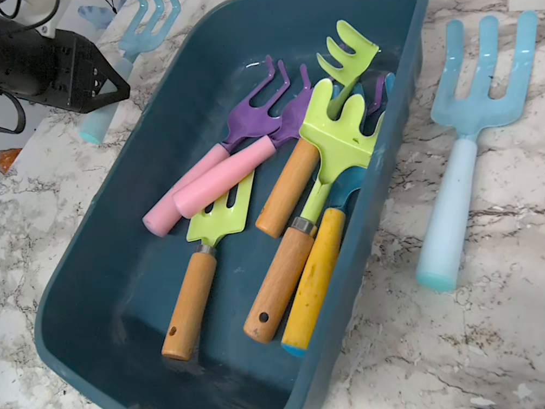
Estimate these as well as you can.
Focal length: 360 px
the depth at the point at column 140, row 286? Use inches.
about 13.9 in
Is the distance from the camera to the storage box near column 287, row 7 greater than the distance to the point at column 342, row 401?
yes
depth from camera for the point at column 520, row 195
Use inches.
about 9.1 in
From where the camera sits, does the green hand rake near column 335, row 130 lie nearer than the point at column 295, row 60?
yes
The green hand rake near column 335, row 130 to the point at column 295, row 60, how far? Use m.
about 0.143 m
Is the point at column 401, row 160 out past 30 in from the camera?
no
